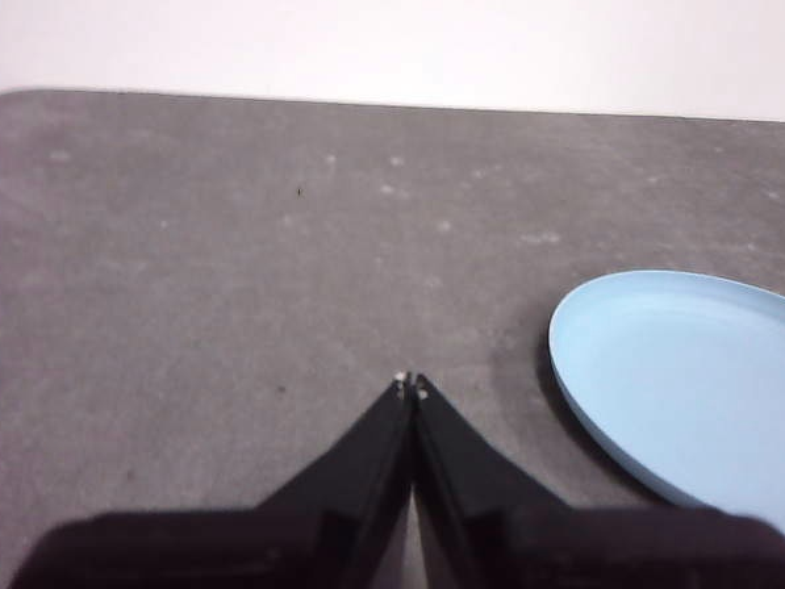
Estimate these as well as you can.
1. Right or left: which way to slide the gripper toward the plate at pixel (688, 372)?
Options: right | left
right
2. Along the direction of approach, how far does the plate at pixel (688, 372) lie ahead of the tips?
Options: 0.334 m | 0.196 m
0.196 m
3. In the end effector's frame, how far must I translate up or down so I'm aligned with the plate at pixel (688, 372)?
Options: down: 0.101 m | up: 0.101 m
down: 0.101 m
